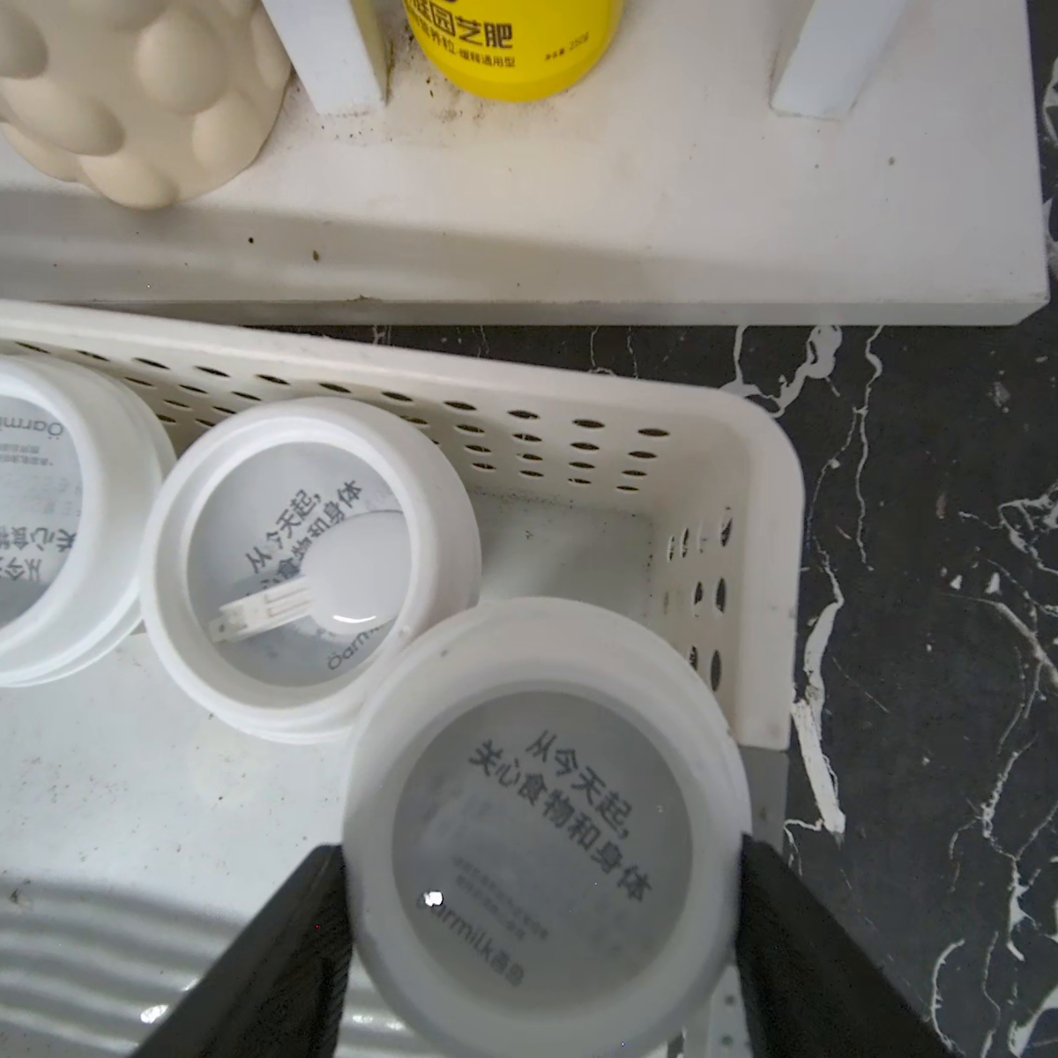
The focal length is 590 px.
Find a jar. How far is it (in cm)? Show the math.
Position in the image: (540, 826)
Edges: (343, 827), (749, 827)
Size in pixels = 749 - 343 = 406 px
Physical size ≈ 5.7 cm
Depth = focal length · physical size / size in pixels = 590 · 5.7 / 406 = 8.3 cm
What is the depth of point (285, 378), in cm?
13.6
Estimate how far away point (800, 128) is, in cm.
19.9
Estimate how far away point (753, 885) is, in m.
0.084
